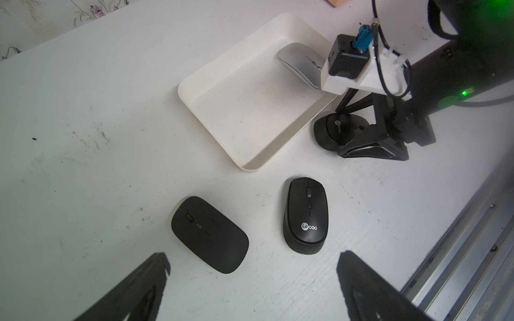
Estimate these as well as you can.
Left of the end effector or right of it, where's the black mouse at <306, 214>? right
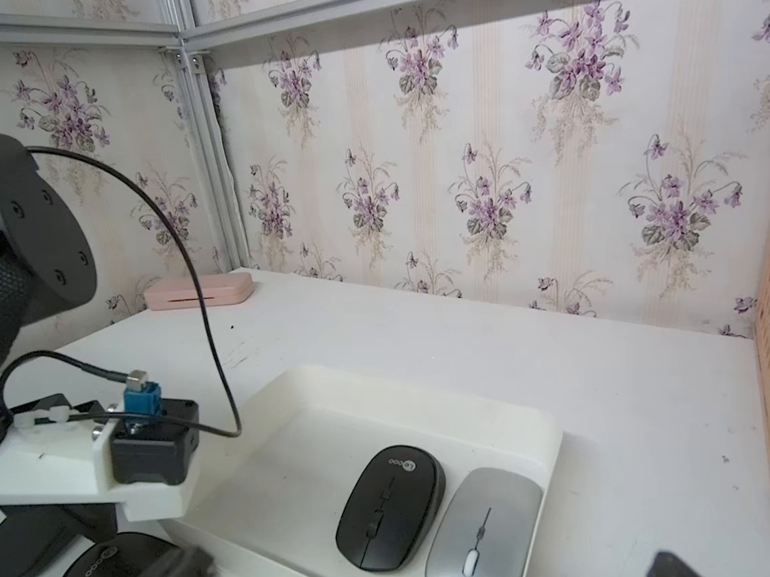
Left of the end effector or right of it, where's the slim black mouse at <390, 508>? left
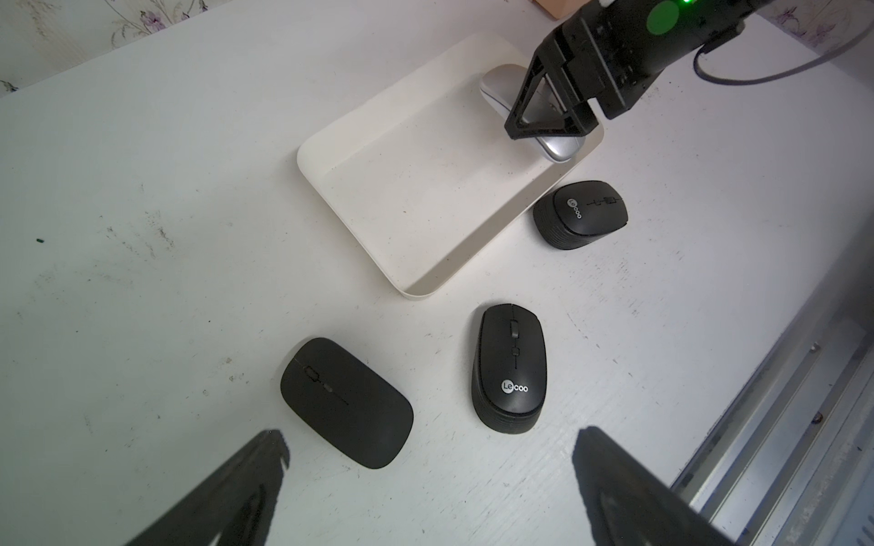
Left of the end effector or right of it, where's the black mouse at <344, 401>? left
